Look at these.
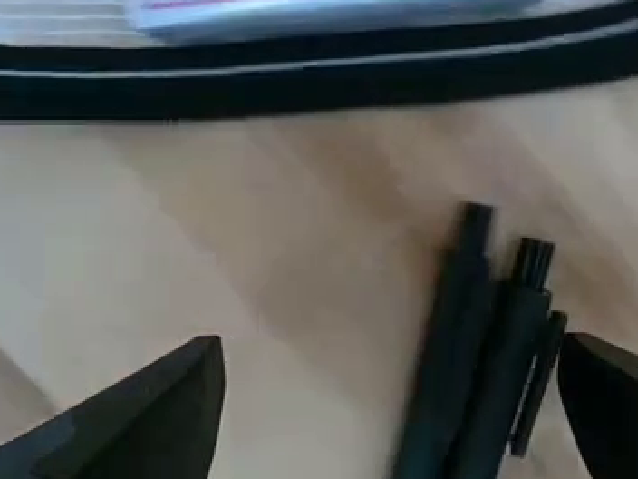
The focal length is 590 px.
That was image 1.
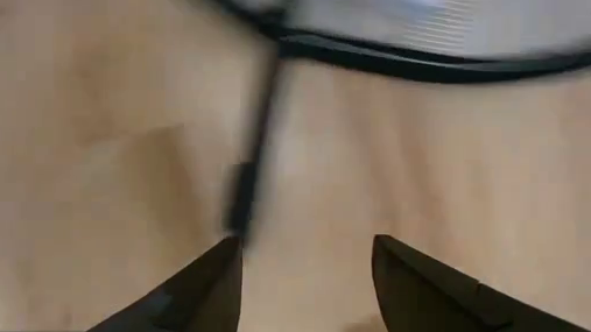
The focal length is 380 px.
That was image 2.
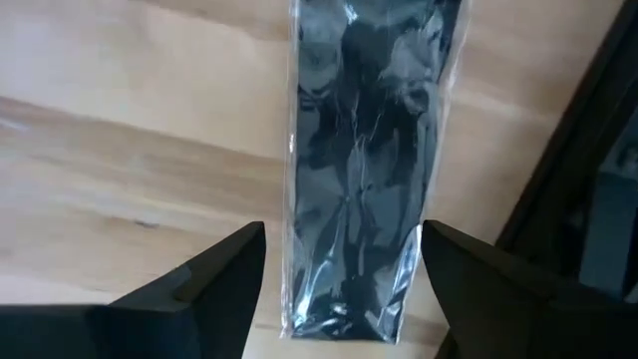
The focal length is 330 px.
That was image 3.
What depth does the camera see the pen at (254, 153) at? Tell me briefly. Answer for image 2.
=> About 16 centimeters.
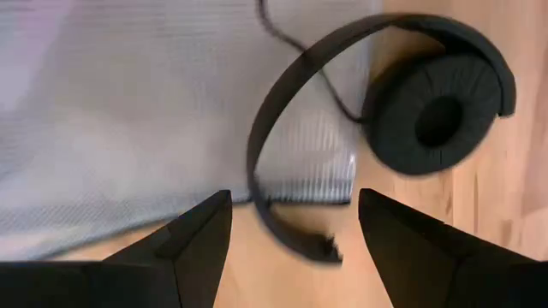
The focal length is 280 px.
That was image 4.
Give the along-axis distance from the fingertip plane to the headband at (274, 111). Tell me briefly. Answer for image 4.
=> 6 centimeters in the pointing direction.
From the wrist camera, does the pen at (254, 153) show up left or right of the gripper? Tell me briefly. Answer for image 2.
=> Looks like left.
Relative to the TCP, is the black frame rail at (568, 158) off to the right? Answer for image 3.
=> Yep.
